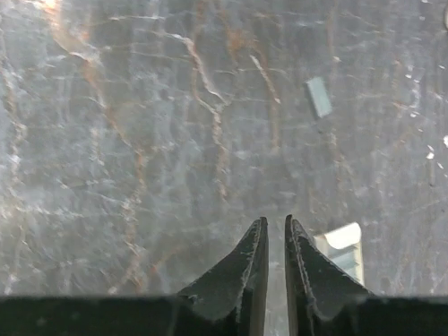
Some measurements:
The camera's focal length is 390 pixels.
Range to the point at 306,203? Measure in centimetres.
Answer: I'd estimate 25.9 cm.
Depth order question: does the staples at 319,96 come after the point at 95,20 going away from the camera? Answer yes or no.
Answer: Yes.
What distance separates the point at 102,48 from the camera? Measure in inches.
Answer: 7.8 in from the camera.
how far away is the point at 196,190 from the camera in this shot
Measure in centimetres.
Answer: The depth is 22.6 cm.
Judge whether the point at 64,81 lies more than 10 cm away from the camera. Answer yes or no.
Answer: Yes.
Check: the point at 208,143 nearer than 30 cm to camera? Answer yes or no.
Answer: Yes.
